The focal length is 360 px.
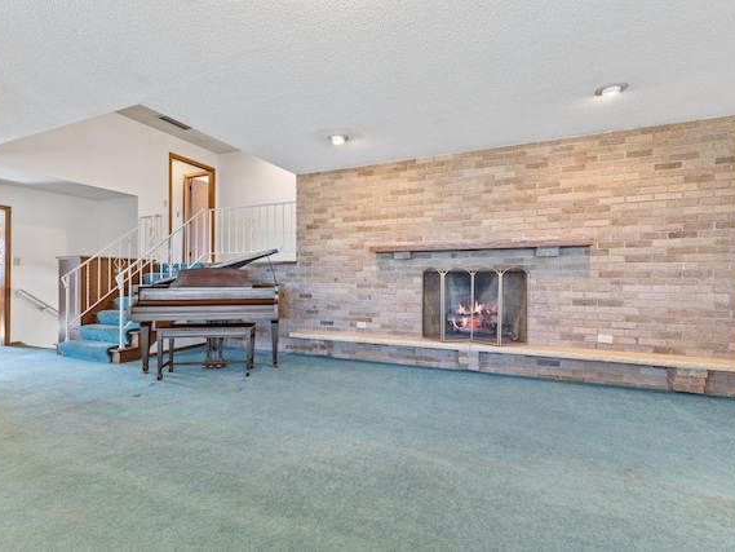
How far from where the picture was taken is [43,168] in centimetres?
462

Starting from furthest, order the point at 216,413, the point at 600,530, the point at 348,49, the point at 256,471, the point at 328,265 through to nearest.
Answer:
1. the point at 328,265
2. the point at 216,413
3. the point at 348,49
4. the point at 256,471
5. the point at 600,530

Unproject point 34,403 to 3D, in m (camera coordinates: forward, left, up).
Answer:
(2.87, 2.56, -0.99)

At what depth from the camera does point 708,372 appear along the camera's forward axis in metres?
3.02

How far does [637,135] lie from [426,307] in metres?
2.62

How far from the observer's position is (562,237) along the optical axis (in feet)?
11.8

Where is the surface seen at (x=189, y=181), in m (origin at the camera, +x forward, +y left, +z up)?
(7.00, 3.38, 1.79)

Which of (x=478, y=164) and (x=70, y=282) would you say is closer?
(x=478, y=164)

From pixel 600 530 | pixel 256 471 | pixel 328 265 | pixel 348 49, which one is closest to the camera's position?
pixel 600 530

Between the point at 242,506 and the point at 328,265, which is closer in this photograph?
the point at 242,506

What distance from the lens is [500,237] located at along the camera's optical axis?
12.6ft

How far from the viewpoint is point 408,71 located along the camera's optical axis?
7.95 feet

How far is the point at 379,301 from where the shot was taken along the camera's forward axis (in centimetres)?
440

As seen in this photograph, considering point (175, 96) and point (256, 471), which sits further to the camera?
point (175, 96)

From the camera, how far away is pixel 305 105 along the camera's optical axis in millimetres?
2935

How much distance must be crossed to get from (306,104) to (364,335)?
2.56 meters

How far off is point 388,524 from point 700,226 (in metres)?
3.59

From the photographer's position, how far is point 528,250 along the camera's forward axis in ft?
12.2

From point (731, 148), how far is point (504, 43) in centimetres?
250

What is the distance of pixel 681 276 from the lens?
10.5 feet

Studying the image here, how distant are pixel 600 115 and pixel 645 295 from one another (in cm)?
167

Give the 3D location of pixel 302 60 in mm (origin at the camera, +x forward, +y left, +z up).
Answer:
(2294, 403, 1354)

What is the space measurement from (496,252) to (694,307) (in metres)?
1.75
